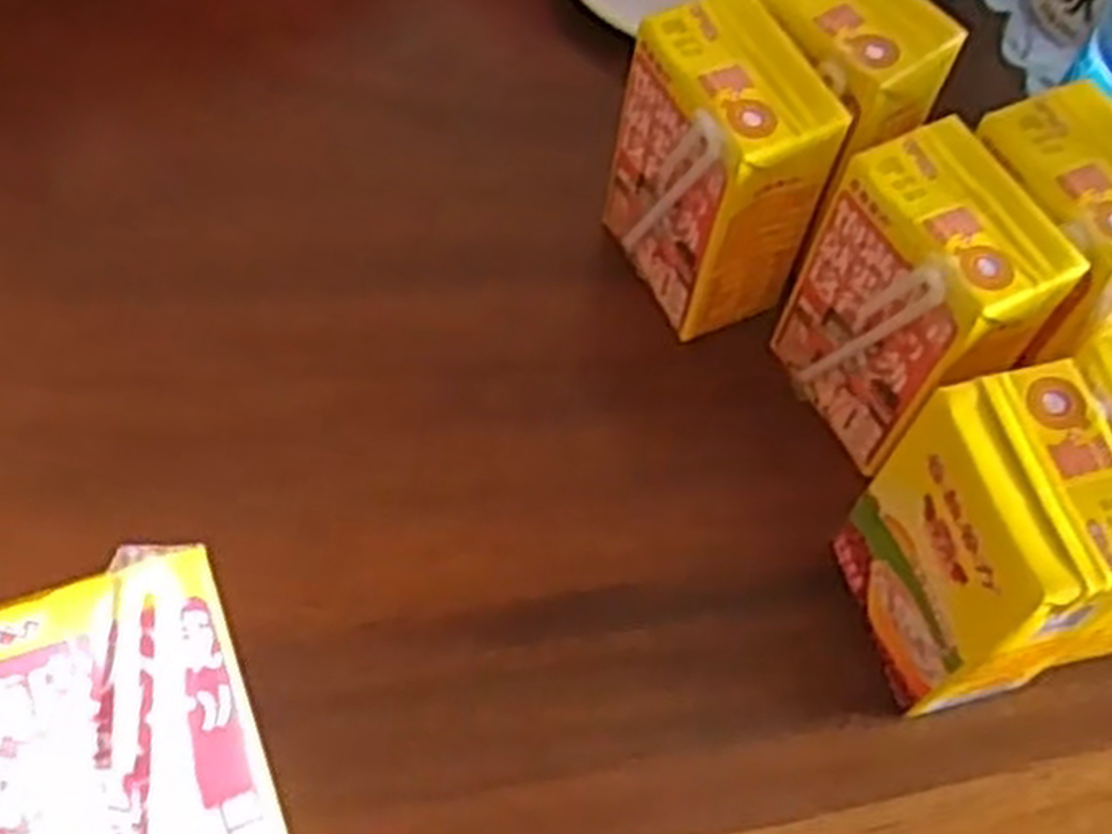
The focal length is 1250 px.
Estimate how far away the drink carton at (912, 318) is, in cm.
40.2
